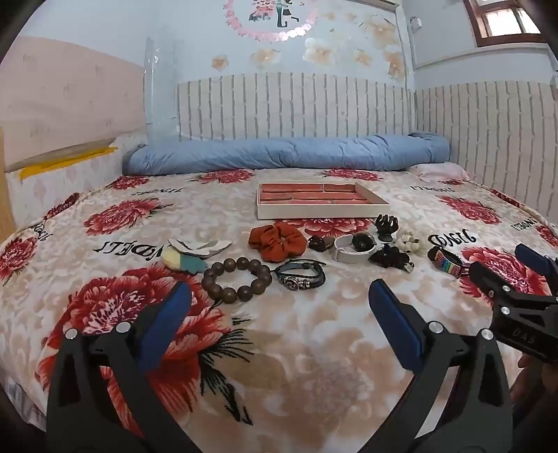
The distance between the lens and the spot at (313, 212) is 0.479 m.
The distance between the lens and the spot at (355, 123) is 1.385 m.
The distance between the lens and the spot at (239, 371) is 0.151 m.
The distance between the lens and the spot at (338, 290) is 0.257 m.
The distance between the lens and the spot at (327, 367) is 0.151 m.
